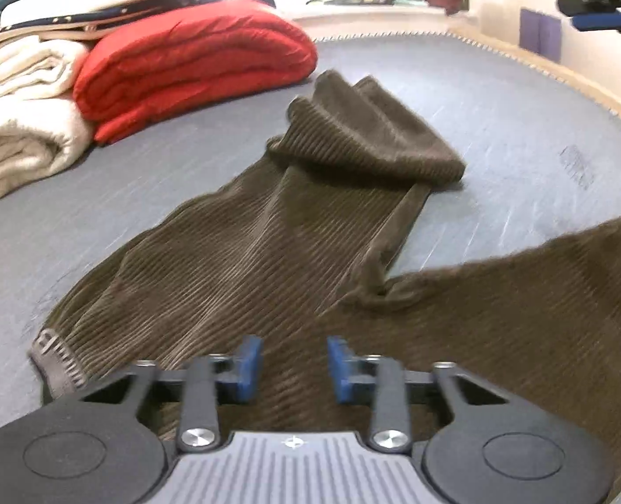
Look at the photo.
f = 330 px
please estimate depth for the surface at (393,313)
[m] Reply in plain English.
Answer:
Measured from the camera, the surface at (393,313) is 0.263m away.
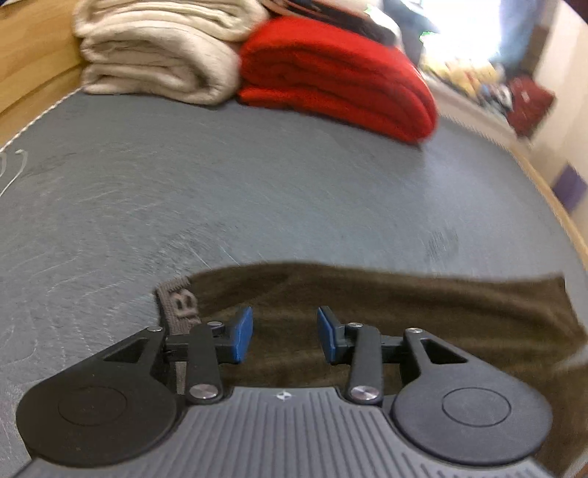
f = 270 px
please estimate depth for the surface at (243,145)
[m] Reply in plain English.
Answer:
Measured from the camera, the surface at (243,145) is 0.580m away.
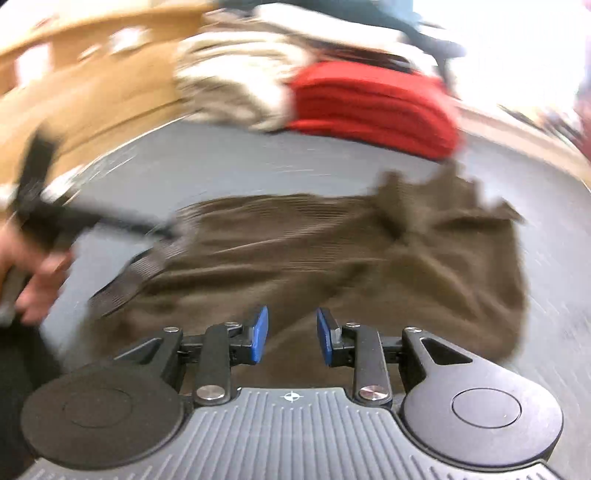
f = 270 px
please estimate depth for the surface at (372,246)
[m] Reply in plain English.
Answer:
Measured from the camera, the surface at (372,246) is 0.493m away.
